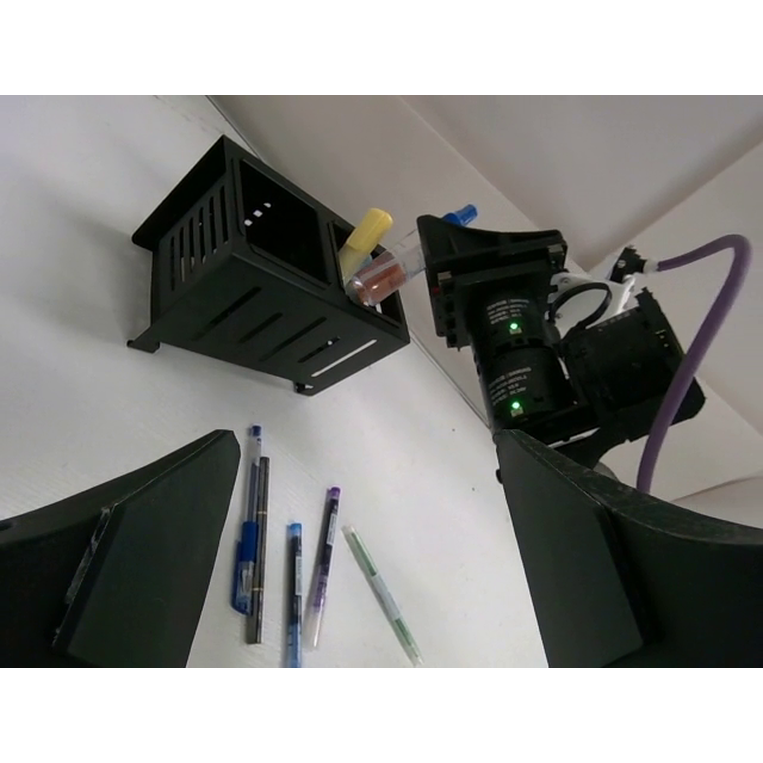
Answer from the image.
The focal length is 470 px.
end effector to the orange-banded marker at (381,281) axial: 0.244 meters
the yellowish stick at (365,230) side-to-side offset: left 0.010 meters
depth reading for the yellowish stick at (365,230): 0.394 meters
